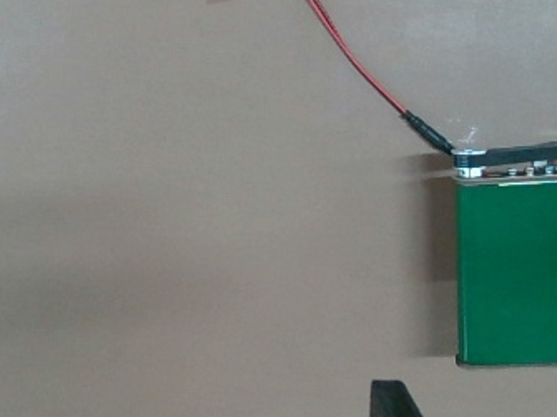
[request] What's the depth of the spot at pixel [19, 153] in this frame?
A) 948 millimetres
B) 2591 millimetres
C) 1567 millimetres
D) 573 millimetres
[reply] D)
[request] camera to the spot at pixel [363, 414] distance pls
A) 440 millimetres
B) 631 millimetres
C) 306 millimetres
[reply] B)
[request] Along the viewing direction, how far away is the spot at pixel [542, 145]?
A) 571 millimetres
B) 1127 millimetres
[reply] A)
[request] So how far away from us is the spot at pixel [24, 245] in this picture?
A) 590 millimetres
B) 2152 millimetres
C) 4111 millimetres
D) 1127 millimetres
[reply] A)
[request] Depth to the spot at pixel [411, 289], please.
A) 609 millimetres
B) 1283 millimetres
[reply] A)
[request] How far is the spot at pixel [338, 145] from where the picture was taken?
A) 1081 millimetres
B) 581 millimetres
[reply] B)
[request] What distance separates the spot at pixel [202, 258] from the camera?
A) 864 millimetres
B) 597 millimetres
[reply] B)
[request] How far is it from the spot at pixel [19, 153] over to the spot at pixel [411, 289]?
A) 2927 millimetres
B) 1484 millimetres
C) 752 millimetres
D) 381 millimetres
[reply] D)
